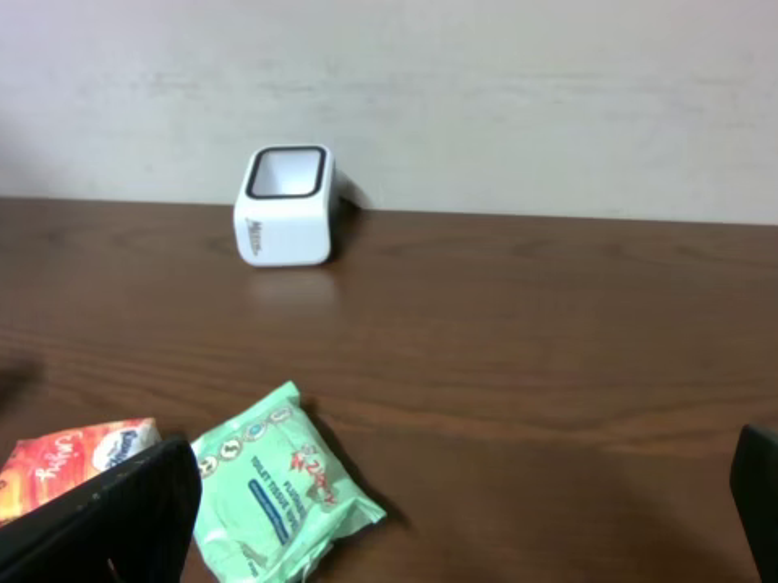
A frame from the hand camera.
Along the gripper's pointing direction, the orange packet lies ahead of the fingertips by 0.136 m.
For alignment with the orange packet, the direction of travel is left.
